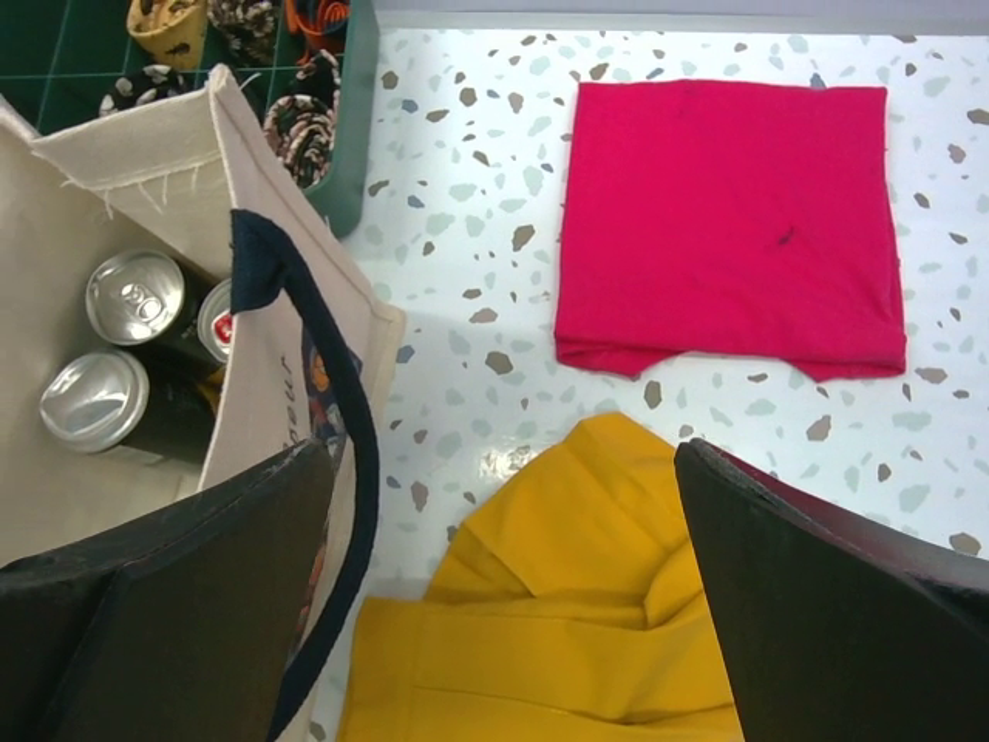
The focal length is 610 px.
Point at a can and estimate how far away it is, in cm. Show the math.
Pixel: (108, 401)
Edge pixels: (123, 447), (132, 354)
Apparent size = sqrt((132 - 123)**2 + (447 - 354)**2) = 93 px
True size ~ 4.8 cm
Distance from the camera = focal length * true size / apparent size = 610 * 4.8 / 93 = 31.5 cm
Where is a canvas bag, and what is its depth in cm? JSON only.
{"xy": [173, 163], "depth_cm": 23.7}
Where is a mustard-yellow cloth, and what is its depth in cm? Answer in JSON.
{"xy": [561, 626], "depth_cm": 35.4}
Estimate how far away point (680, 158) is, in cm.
46.2
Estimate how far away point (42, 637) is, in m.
0.06
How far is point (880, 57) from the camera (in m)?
0.49
